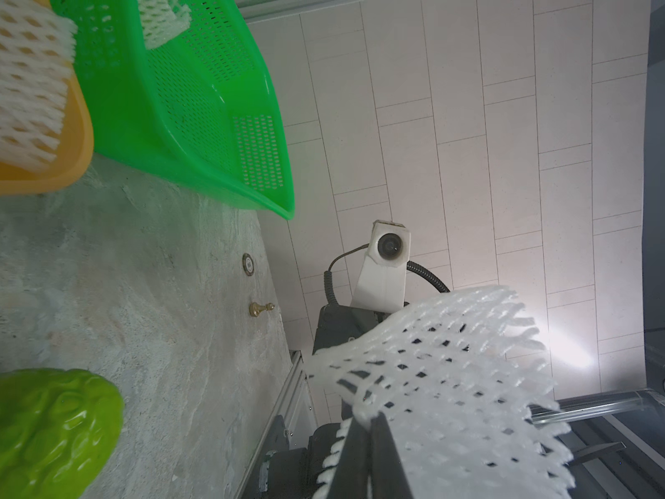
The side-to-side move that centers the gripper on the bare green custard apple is 15.1 centimetres left.
